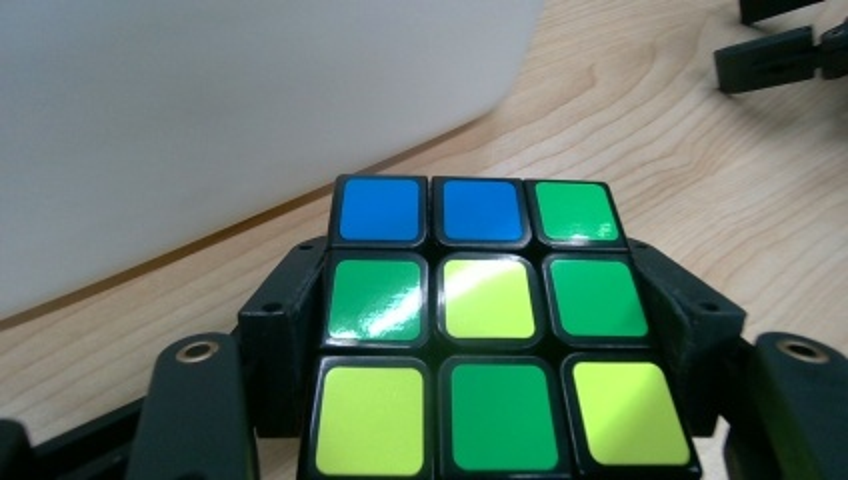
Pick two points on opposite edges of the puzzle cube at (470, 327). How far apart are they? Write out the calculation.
Real span ≈ 5.8 cm
Edge pixels: (319, 327), (651, 327)
Apparent span = 651 − 319 = 332 px
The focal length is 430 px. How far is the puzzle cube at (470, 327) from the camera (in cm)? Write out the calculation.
Depth = focal length × real span ÷ apparent span = 430 × 5.8 ÷ 332 = 7.5 cm
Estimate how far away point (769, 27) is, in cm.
27.3
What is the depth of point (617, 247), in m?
0.086
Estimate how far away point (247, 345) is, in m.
0.069
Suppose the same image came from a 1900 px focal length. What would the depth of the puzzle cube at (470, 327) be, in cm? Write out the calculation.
Depth = focal length × real span ÷ apparent span = 1900 × 5.8 ÷ 332 = 33.2 cm
